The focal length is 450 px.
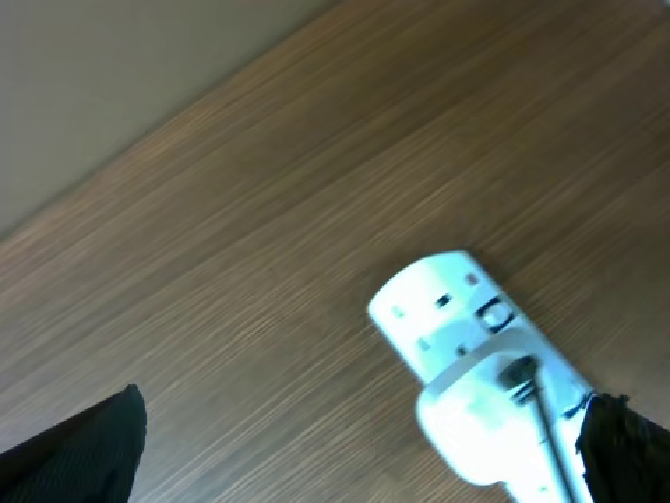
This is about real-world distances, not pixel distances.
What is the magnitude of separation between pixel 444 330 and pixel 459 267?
0.039 meters

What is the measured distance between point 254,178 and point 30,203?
158mm

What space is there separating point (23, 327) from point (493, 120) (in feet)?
1.130

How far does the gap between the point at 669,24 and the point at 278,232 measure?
0.320m

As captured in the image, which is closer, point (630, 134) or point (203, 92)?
point (630, 134)

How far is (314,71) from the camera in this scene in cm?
34.4

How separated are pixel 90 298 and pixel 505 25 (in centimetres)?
35.5

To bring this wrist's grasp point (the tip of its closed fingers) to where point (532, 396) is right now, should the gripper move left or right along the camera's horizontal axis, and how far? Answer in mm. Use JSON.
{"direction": "right", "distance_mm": 81}

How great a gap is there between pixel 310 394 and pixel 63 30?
24.7 cm

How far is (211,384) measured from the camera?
0.276m

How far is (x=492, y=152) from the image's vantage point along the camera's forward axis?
30.0 centimetres

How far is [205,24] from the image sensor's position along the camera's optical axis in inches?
12.14

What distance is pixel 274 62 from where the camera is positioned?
352 mm

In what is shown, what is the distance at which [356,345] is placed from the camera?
271 mm

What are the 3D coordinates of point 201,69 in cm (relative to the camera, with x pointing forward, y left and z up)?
(33.3, 9.6, 13.2)

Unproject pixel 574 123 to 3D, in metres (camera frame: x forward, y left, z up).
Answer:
(0.297, -0.163, 0.087)

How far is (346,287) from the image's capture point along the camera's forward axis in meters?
0.284

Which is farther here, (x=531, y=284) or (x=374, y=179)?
(x=374, y=179)

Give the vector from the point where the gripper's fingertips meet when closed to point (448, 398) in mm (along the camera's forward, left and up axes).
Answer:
(103, -45, -31)

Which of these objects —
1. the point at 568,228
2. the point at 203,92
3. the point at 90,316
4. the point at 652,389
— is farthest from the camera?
the point at 203,92

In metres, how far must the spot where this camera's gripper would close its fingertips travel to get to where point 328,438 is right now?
0.176

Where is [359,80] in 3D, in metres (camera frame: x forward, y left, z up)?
(0.335, -0.019, 0.127)

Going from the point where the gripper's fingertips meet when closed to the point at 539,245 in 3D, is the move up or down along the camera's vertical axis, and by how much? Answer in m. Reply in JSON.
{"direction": "up", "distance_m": 0.039}

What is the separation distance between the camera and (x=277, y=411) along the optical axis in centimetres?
26.5

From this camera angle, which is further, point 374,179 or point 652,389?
point 374,179

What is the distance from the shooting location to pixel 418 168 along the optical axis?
304 mm

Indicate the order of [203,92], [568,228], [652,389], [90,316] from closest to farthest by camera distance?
[652,389], [568,228], [90,316], [203,92]
